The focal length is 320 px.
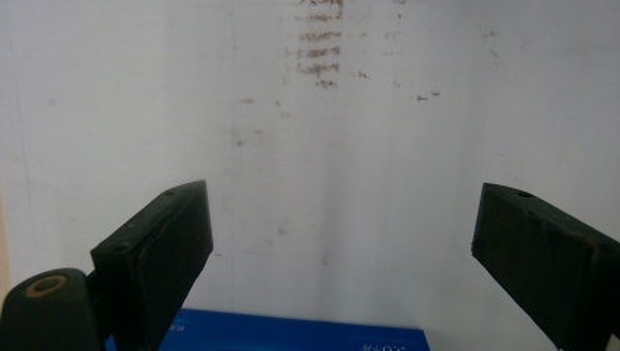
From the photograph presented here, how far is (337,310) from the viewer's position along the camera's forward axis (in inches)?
10.13

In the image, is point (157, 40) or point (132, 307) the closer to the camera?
point (132, 307)

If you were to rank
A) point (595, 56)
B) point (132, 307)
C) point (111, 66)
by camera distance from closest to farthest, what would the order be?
point (132, 307) < point (595, 56) < point (111, 66)

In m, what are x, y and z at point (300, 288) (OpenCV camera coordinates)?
(-0.008, 0.091, 0.257)

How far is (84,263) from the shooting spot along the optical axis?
0.274 m

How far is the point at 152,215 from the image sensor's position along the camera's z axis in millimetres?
75

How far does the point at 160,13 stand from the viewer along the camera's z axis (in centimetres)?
23.1

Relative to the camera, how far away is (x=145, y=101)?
0.798 feet

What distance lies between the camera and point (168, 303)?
0.238 feet

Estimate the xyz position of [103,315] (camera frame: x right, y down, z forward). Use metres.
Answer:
(-0.040, 0.027, 0.061)

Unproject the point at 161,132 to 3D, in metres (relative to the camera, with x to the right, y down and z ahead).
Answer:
(-0.116, -0.034, 0.246)

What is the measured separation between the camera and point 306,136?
0.774 feet

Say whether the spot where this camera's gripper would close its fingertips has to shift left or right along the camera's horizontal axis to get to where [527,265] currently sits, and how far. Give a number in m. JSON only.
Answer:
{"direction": "right", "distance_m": 0.038}

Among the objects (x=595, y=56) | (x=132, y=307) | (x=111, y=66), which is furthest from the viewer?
(x=111, y=66)

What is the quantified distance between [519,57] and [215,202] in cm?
24.3

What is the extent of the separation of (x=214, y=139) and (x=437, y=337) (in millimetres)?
236

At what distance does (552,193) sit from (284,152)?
0.197 metres

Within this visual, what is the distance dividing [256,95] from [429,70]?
124 millimetres

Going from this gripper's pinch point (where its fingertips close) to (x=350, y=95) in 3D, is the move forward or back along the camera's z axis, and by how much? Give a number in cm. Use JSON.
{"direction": "forward", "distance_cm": 11.5}

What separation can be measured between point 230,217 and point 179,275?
0.179 m

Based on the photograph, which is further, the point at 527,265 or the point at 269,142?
the point at 269,142

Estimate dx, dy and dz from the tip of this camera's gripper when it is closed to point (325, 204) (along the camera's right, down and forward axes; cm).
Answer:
(0.2, 1.4, 13.0)

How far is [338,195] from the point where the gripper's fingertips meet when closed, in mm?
128

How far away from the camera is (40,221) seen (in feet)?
0.889

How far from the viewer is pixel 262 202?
0.813 feet

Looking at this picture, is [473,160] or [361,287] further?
[361,287]

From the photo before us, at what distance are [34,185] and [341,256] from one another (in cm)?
26.3
